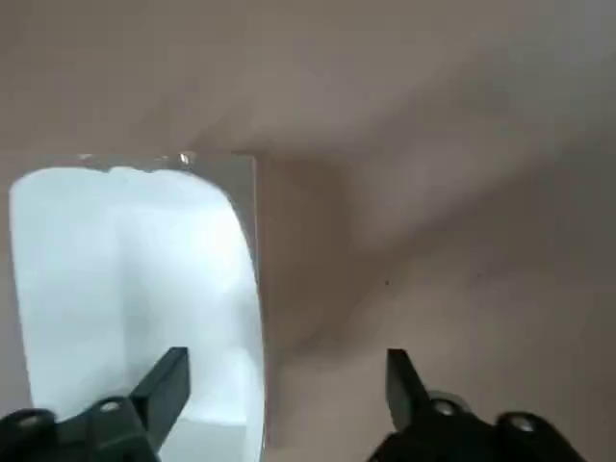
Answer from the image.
Prompt: distance from camera to the spot at (138, 69)? Use centimetres.
Response: 26.7cm

Prompt: Between the spot at (502, 142) and the spot at (248, 350), what's closest to the camera?
Response: The spot at (248, 350)

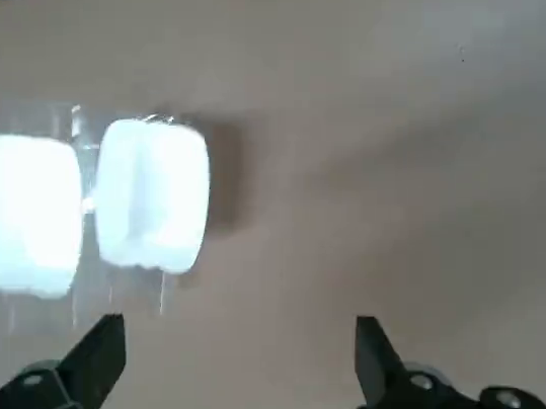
Prompt: distance from camera to the spot at (354, 273)? Use centimetres.
Response: 52.0cm

Prompt: Between the spot at (216, 101) and the spot at (132, 124), what's closest to the camera?
Response: The spot at (132, 124)

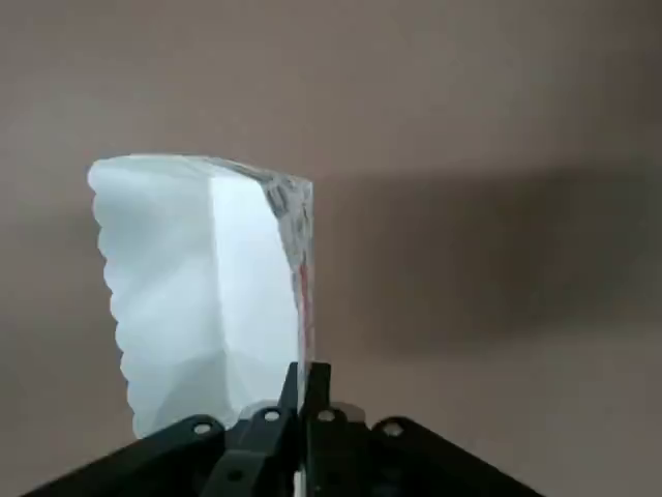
Prompt: distance from camera to the spot at (576, 383)? Use centimetres.
Response: 28.5cm

